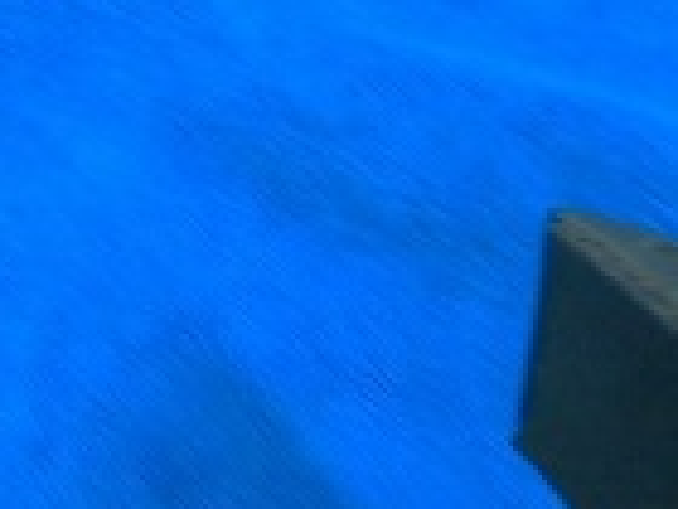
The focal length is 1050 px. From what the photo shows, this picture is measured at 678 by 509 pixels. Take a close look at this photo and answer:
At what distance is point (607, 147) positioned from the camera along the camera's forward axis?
188 mm

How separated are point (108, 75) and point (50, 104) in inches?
0.45

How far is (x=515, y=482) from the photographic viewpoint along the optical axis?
158mm

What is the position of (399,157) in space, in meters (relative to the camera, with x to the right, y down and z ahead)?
(0.009, -0.016, 0.180)

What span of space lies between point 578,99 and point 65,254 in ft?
0.301

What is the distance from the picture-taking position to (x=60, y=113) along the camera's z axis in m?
0.173

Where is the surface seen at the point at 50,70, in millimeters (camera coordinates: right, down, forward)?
(-50, -32, 176)

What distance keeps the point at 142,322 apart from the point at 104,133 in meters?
0.035

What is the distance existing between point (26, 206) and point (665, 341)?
111 mm

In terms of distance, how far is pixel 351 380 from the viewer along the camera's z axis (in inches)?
6.32

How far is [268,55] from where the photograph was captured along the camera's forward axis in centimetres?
18.5

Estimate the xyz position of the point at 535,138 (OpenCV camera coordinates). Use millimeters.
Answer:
(32, -20, 186)

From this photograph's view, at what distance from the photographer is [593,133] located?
0.189 meters

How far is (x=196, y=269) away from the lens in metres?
0.165

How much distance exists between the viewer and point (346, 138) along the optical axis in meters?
0.180

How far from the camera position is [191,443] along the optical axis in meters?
0.152

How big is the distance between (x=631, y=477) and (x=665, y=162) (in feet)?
0.357
